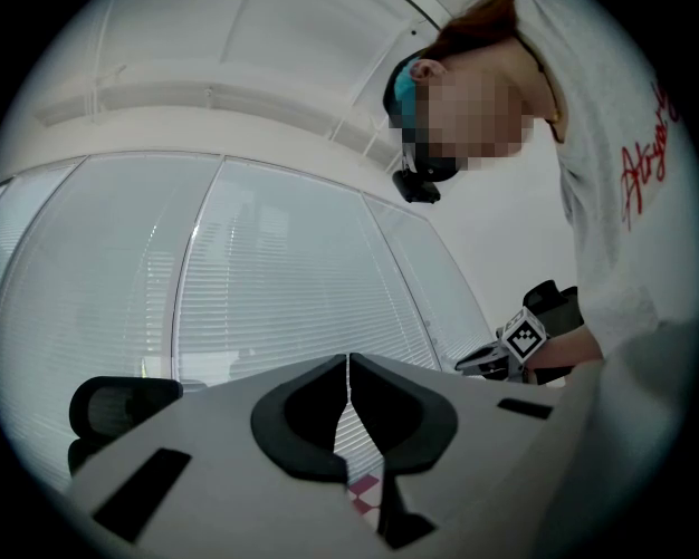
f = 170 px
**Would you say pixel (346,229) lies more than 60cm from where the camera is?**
Yes

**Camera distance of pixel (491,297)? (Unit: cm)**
145.7cm

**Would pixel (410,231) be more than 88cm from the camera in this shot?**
Yes

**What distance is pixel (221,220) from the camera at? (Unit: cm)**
60.1cm

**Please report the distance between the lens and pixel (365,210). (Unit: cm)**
126.0cm

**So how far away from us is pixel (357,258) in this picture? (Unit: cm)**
92.0cm

